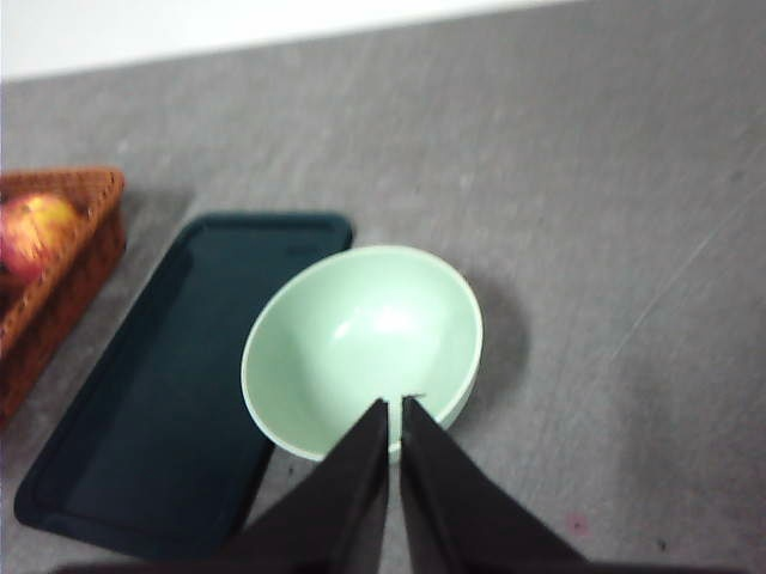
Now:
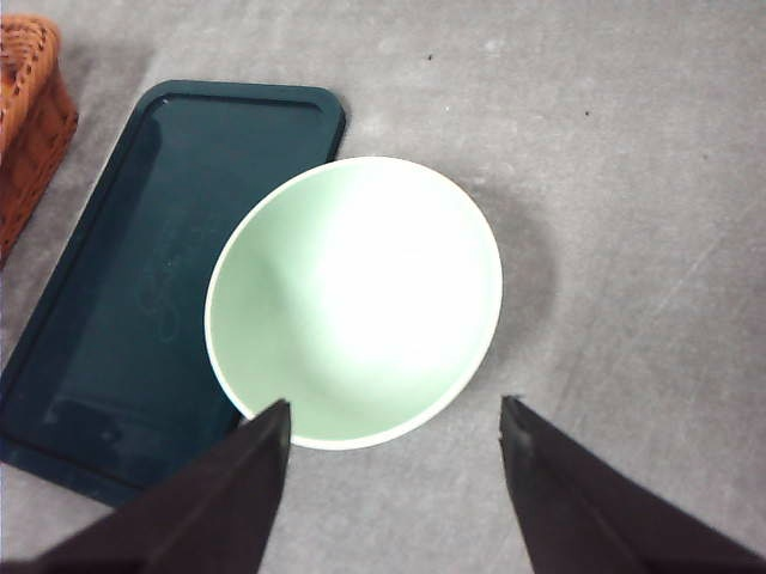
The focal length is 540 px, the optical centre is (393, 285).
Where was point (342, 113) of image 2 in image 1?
[349, 229]
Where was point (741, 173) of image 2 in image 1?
[663, 255]
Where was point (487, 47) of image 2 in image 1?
[461, 180]
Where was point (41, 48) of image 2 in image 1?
[109, 188]
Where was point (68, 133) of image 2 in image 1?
[117, 257]
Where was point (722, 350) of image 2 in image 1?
[667, 384]
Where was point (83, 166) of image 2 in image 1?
[128, 280]
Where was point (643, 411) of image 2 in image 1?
[610, 437]
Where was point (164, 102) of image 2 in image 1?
[203, 228]
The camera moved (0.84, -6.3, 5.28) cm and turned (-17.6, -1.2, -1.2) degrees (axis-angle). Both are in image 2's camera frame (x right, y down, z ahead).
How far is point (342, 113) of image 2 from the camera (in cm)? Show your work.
Match in image 1: (349, 229)
Lens distortion: small
Corrected for the turn = (349, 229) rotated by (17.6, 1.2, 1.2) degrees = (360, 49)
Disparity in y = 49 − 113 = -64 px
Pixels from centre = 49 − 285 = -236 px
Depth = (focal length × move down − pixels from centre × move ahead) / disparity = (540 × (-6.3) − (-236) × 5.28) / (-64) = (-3402 − (-1246.08)) / (-64) = -2155.92 / (-64) = 33.7 cm
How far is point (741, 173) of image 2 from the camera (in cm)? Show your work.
Match in image 1: (663, 255)
Lens distortion: small
Corrected for the turn = (663, 255) rotated by (17.6, 1.2, 1.2) degrees = (698, 85)
Disparity in y = 85 − 173 = -88 px
Pixels from centre = 85 − 285 = -200 px
Depth = (focal length × move down − pixels from centre × move ahead) / disparity = (540 × (-6.3) − (-200) × 5.28) / (-88) = (-3402 − (-1056)) / (-88) = -2346 / (-88) = 26.7 cm
